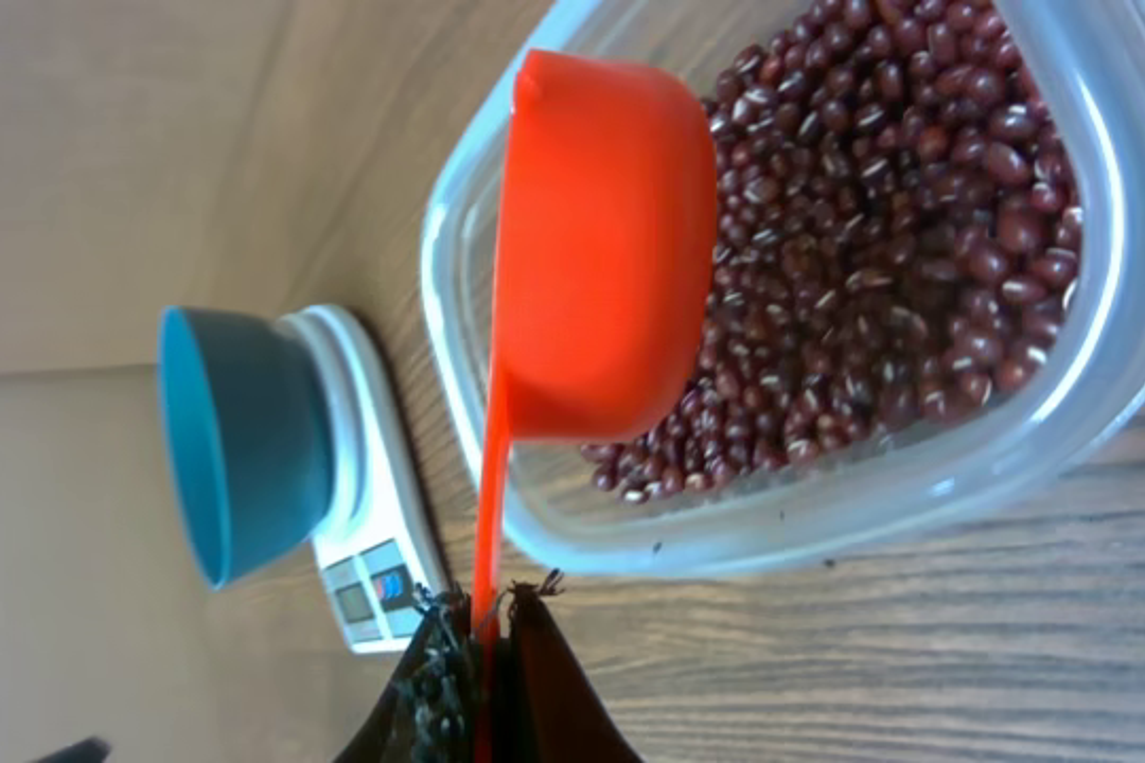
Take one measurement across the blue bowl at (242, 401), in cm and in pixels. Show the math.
Physical size: about 13.9 cm
Opposite edges: (231, 312), (264, 564)
Size in the image = sqrt((264 - 231)^2 + (564 - 312)^2) = 254 px
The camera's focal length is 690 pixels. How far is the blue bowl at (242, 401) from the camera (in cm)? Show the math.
Depth = focal length * physical size / size in the image = 690 * 13.9 / 254 = 37.8 cm
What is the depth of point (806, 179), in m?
0.153
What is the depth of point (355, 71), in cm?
39.9
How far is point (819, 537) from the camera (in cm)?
11.2
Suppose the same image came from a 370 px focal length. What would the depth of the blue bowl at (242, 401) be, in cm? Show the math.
Depth = focal length * physical size / size in the image = 370 * 13.9 / 254 = 20.2 cm
